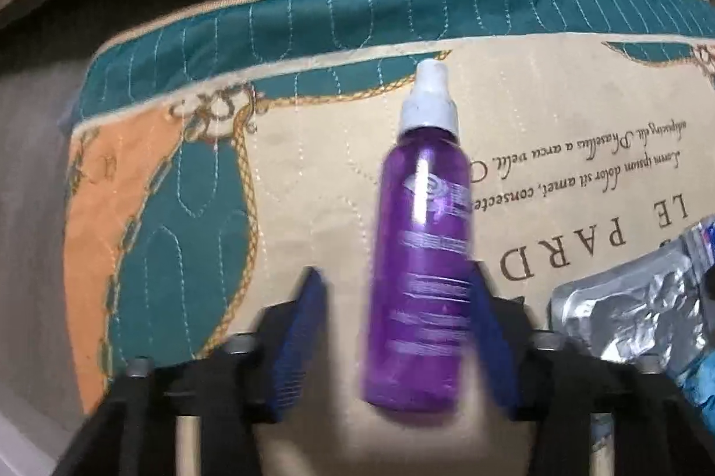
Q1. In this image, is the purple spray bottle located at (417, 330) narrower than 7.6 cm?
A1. yes

